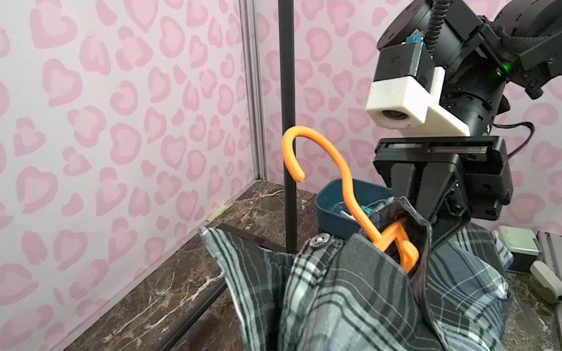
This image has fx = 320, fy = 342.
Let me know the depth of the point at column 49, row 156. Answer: Roughly 50.4 centimetres from the viewpoint.
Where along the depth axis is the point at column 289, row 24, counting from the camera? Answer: The depth is 45.1 centimetres.
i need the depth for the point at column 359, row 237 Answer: That's 17.6 centimetres.
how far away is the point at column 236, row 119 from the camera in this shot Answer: Around 89.2 centimetres.
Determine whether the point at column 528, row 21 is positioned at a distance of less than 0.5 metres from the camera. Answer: yes
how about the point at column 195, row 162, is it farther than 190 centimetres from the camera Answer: no
